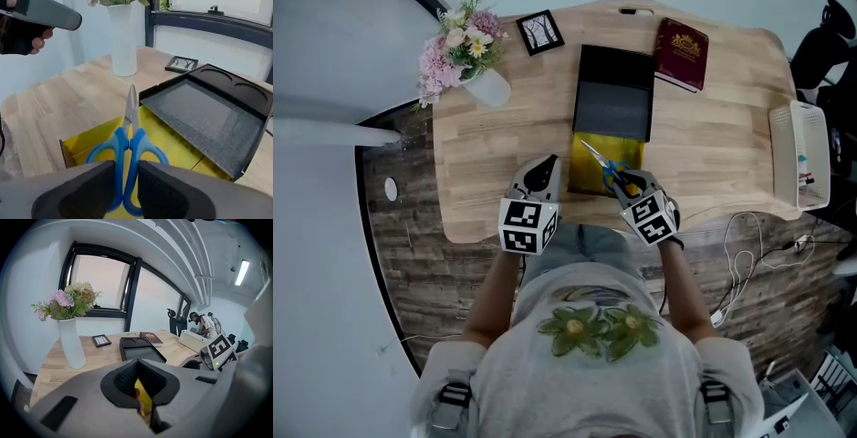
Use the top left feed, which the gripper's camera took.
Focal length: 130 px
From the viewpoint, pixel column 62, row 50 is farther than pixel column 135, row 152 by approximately 102 cm.
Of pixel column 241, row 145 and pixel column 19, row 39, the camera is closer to pixel column 19, row 39.
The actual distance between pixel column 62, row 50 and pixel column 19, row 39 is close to 126 cm.
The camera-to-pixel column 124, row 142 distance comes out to 12 cm.
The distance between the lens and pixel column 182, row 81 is 31 cm.
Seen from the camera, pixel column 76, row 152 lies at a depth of 23 cm.
